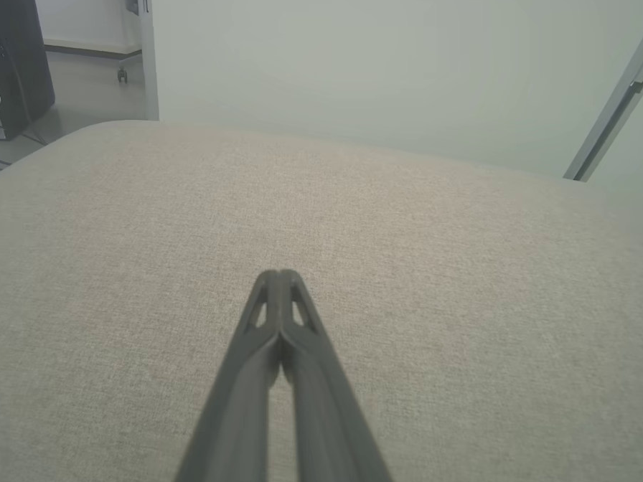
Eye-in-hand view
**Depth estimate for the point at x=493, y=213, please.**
Looking through the camera, the point at x=493, y=213 is about 369mm away.

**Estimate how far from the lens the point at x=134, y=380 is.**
The point at x=134, y=380 sits 182mm from the camera.

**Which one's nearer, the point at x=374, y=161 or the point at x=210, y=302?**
Between the point at x=374, y=161 and the point at x=210, y=302, the one that comes first in depth is the point at x=210, y=302.

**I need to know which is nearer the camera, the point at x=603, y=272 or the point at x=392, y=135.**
In the comparison between the point at x=603, y=272 and the point at x=392, y=135, the closer to the camera is the point at x=603, y=272.

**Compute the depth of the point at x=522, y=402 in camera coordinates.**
By my estimate, the point at x=522, y=402 is 215mm from the camera.

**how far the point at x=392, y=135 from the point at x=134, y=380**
The distance of the point at x=392, y=135 from the point at x=134, y=380 is about 727mm.

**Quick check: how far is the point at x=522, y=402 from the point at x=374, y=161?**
Straight-line distance, the point at x=522, y=402 to the point at x=374, y=161: 308mm.

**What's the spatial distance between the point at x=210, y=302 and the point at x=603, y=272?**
Going straight from the point at x=210, y=302 to the point at x=603, y=272 covers 323mm.

